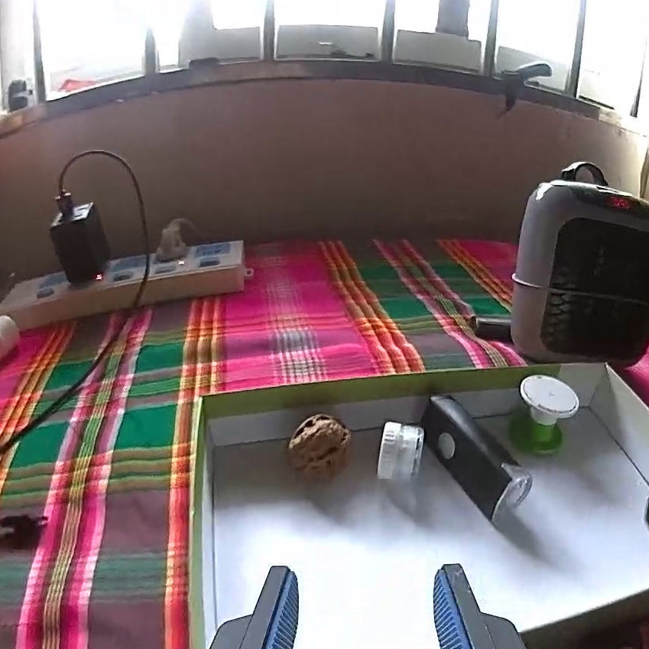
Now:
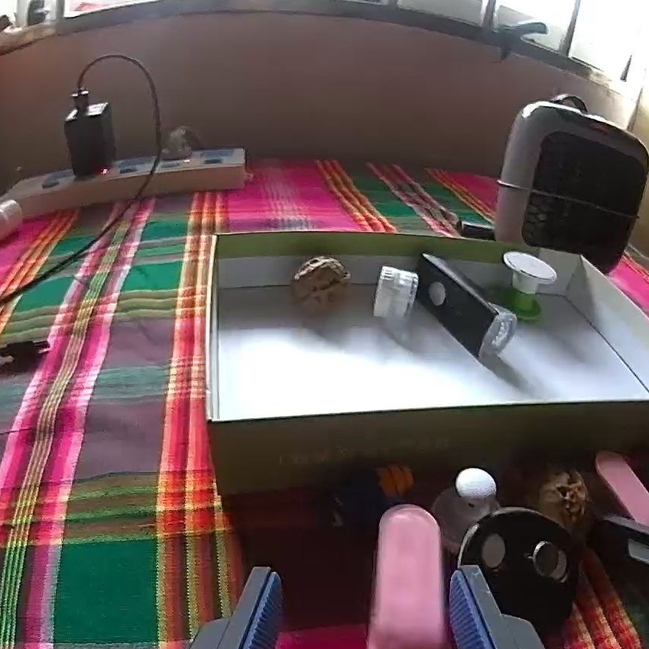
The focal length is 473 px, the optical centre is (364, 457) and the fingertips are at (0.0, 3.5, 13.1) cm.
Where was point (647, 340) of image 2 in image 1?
out of view
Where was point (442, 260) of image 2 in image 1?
[451, 401]
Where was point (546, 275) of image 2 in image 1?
[567, 406]
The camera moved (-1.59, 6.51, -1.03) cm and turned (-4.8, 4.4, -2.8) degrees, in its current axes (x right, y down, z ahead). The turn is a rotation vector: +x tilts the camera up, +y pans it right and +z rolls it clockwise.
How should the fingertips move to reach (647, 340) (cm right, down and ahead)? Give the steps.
Match in image 1: out of view, so can't triangulate
Depth by eye ≈ 23.8 cm
Right of the camera ≈ 16.8 cm
Down from the camera ≈ -7.0 cm
Offset = (right, down, depth) − fingertips = (16.8, -7.0, 23.8) − (0.0, 3.5, 13.1) = (16.8, -10.5, 10.7) cm
Between the fingers? no
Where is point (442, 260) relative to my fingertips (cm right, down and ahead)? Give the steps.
Match in image 1: (451, 401)
Lens distortion: too large to triangulate
Depth by eye ≈ 24.9 cm
Right of the camera ≈ 4.4 cm
Down from the camera ≈ -11.2 cm
Offset = (right, down, depth) − fingertips = (4.4, -11.2, 24.9) − (0.0, 3.5, 13.1) = (4.4, -14.7, 11.8) cm
Between the fingers? no
